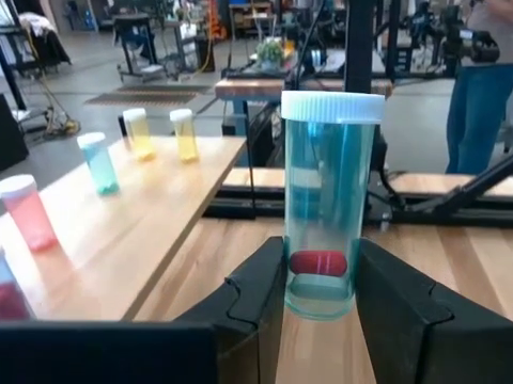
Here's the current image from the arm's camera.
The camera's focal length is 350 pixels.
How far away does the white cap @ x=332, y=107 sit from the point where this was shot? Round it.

Somewhere near 8 cm.

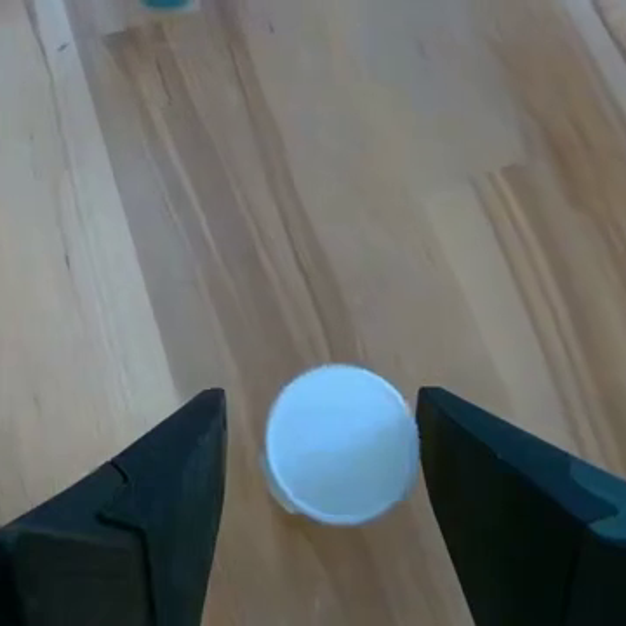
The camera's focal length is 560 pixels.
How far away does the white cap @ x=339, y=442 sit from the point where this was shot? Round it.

Somewhere near 9 cm.

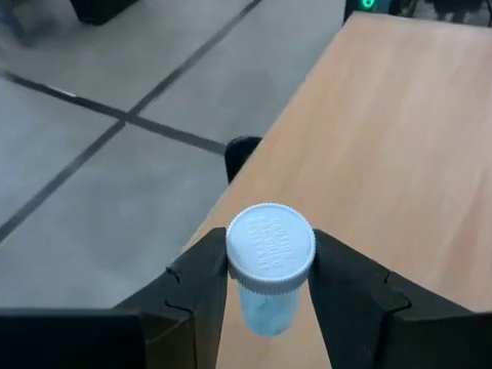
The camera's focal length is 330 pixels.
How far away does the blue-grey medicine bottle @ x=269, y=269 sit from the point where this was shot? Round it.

Somewhere near 9 cm.

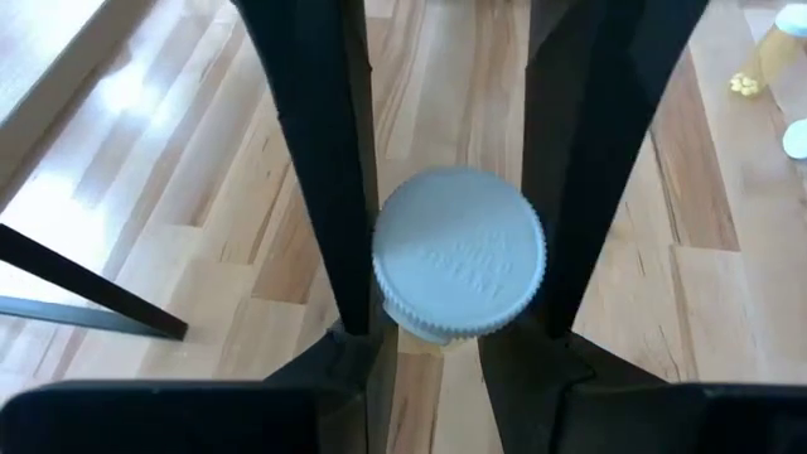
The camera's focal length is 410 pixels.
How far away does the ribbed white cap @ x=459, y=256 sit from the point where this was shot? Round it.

Somewhere near 7 cm.

